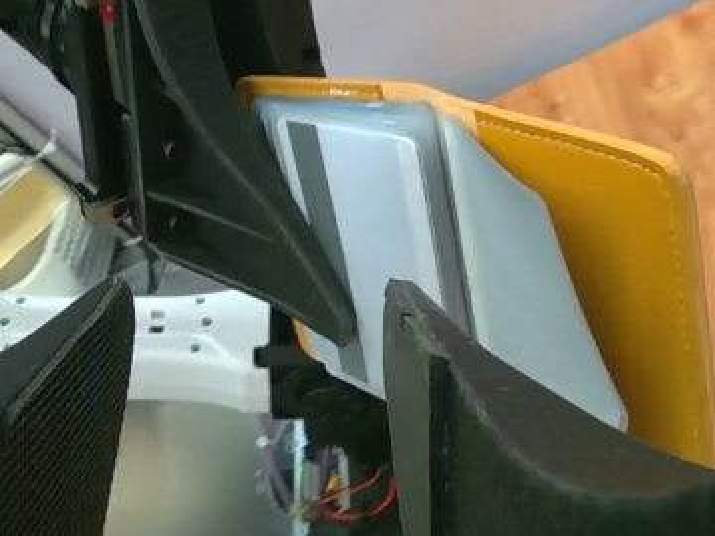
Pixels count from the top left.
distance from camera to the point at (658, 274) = 7.1 inches
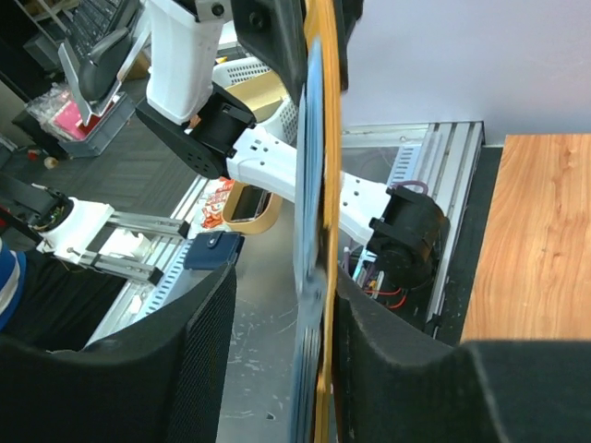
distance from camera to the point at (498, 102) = 24.8 inches
